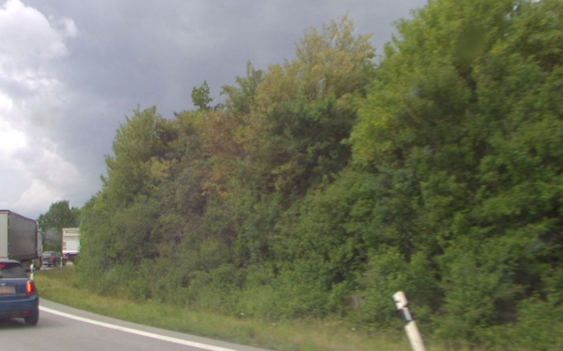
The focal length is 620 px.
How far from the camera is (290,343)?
10104 mm

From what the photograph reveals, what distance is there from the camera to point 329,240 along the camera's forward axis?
1558 cm

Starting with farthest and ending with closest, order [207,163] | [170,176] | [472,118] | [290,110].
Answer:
[170,176] → [207,163] → [290,110] → [472,118]

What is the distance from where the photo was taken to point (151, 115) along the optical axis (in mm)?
32084

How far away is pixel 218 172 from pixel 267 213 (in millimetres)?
4830

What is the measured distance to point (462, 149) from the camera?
40.7 feet

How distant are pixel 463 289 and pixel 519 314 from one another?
0.97m

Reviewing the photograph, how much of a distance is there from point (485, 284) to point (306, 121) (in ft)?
25.9

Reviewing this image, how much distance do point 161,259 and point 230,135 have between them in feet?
16.7

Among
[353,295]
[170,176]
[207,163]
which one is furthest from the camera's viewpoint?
[170,176]

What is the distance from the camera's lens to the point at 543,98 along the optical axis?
11618 mm

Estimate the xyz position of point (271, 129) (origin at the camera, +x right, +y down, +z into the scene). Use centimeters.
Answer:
(-34, -129, 1839)

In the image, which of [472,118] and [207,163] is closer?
[472,118]

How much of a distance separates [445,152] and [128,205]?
19.9m

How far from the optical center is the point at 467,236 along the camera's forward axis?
12.6 metres

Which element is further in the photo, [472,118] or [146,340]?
[472,118]

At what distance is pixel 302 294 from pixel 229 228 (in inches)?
199

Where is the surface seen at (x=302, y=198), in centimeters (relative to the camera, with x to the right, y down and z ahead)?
(58, 65, 1848)

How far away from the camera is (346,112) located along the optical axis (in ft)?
62.9

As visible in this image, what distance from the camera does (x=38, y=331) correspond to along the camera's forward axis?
1167 cm

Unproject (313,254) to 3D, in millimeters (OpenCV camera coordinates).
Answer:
(790, 1934, 15775)

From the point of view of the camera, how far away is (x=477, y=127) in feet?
41.2

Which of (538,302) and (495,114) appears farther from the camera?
(495,114)
